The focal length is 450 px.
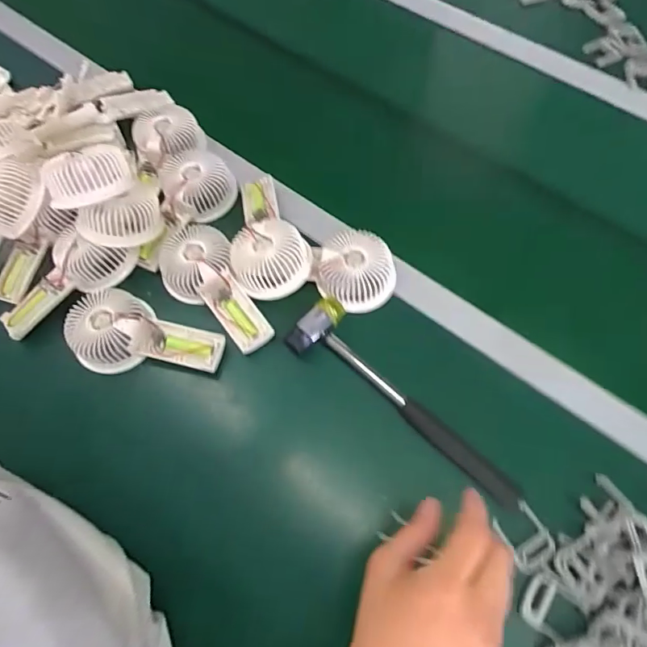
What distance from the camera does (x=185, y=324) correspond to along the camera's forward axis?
19.43 inches

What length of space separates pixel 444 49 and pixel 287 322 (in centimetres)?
60.0

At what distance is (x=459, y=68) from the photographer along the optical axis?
776 millimetres

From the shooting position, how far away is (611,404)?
45.4 centimetres

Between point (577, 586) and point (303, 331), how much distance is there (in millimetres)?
333

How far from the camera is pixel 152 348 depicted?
0.473 meters

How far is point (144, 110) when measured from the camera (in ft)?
2.025

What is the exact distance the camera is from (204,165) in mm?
549

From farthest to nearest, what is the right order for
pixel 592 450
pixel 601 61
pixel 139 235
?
1. pixel 601 61
2. pixel 139 235
3. pixel 592 450

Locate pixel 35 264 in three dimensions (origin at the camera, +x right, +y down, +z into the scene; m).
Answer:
(-0.331, -0.068, 0.520)

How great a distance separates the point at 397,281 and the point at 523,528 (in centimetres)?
27.7

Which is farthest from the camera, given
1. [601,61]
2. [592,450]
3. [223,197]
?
[601,61]

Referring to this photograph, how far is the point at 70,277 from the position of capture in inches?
19.75

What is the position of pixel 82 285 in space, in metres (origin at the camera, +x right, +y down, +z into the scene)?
(-0.269, -0.043, 0.505)

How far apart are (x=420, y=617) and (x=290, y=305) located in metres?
0.307

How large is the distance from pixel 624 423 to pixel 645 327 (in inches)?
11.06

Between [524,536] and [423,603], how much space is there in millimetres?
177

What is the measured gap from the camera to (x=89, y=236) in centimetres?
48.7

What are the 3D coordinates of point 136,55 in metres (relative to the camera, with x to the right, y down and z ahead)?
(-0.415, -0.597, 1.005)

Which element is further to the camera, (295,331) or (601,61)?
(601,61)

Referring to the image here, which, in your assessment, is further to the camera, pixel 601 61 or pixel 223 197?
pixel 601 61

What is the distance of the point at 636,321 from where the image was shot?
25.82 inches

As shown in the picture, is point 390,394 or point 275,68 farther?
point 275,68
